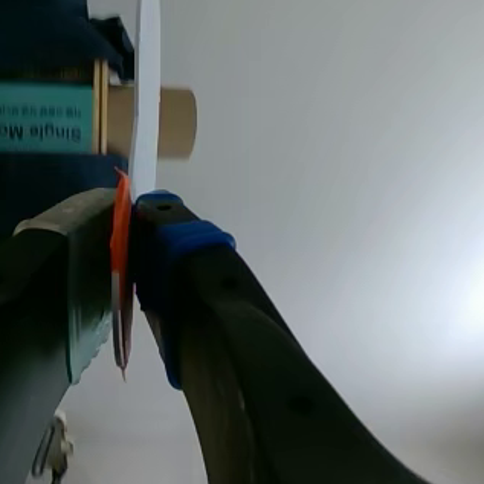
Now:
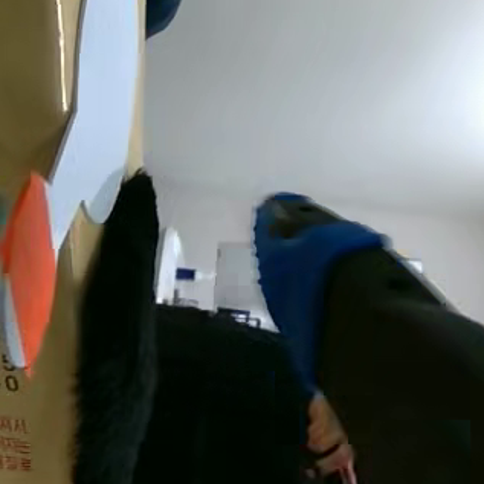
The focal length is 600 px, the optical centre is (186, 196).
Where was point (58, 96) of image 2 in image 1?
out of view
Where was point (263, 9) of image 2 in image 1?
hidden
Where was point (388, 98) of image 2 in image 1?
[312, 332]
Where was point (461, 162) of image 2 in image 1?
[397, 388]
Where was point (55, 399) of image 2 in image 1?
out of view
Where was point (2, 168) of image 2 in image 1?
out of view
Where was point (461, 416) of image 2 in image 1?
on the gripper
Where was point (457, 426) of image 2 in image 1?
on the gripper
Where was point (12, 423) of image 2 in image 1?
out of view
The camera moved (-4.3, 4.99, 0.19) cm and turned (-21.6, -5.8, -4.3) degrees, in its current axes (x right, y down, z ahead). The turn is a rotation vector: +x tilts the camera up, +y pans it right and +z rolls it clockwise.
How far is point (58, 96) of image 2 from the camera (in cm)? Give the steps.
Same point in image 1: out of view, so can't triangulate
Depth ≈ 11.0 cm
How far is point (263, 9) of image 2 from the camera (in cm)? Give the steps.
Same point in image 1: hidden, so can't triangulate
Depth ≈ 139.8 cm
